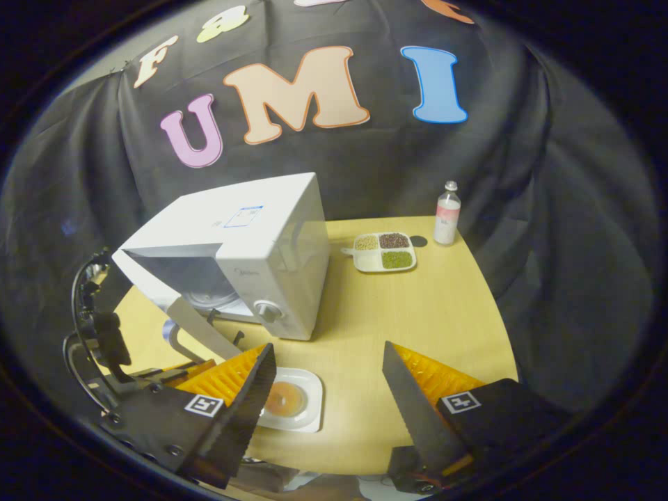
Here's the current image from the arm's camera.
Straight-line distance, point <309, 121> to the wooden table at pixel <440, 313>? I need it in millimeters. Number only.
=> 612
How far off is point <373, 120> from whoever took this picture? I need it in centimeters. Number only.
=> 48.9
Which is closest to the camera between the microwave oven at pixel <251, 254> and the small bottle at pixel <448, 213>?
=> microwave oven
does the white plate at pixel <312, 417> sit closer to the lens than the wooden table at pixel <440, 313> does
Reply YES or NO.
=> YES
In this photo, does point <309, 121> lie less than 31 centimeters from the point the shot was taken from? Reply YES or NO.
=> NO
